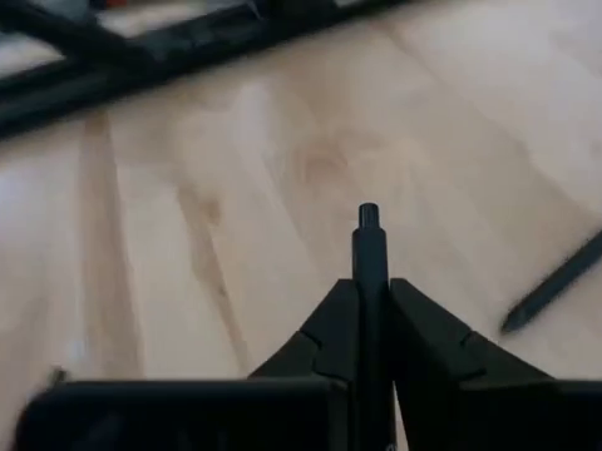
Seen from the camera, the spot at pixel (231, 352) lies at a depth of 18.8 centimetres.
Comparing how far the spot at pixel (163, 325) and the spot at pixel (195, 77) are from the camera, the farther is the spot at pixel (195, 77).
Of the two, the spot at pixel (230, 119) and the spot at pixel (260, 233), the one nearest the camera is the spot at pixel (260, 233).
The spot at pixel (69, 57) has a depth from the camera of 31.6 centimetres.
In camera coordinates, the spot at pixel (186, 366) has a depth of 18.7 centimetres.
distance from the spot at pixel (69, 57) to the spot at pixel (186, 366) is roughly 26.0 centimetres
